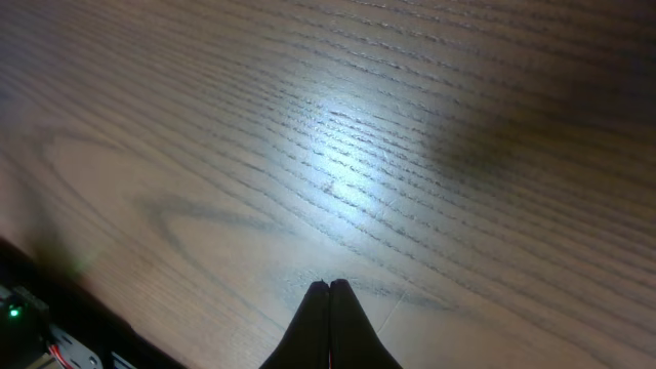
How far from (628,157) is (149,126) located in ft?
0.650

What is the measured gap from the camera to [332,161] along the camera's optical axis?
0.446ft

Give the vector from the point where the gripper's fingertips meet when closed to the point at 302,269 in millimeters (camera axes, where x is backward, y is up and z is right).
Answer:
(-76, -9, -11)

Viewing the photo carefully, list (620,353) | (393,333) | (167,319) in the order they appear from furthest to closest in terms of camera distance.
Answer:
(167,319) → (393,333) → (620,353)

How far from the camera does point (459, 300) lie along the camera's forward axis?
0.454ft

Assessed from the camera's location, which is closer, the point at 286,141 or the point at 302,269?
the point at 286,141

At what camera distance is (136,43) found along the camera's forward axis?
0.154 meters

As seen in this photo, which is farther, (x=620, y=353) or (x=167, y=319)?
(x=167, y=319)

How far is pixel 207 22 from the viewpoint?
0.133 metres

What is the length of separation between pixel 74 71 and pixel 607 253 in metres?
0.256

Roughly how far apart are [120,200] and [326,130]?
6.44 inches

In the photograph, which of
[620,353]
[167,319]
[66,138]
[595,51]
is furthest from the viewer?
[167,319]

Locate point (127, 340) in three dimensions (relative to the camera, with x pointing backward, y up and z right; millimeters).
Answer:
(-304, -146, -182)

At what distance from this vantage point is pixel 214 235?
190 millimetres

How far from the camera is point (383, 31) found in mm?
107

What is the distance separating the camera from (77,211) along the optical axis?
0.822ft

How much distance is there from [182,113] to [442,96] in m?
0.119

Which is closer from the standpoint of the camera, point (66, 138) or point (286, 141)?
point (286, 141)

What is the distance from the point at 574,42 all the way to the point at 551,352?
11.5cm

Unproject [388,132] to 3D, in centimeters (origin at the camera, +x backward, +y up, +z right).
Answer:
(-12.1, 1.8, 2.3)

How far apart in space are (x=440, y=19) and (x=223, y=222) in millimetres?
141

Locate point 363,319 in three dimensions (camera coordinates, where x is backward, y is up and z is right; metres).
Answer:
(-0.071, -0.029, 0.008)

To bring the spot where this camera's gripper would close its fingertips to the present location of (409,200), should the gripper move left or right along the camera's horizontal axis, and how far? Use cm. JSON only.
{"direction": "right", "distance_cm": 3.3}

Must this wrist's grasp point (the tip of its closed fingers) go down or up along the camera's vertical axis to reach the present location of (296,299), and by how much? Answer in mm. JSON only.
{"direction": "down", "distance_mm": 30}

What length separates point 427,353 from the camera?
0.158m

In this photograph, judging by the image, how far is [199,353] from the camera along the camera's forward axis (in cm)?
26.5

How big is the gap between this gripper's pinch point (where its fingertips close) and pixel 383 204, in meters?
0.053
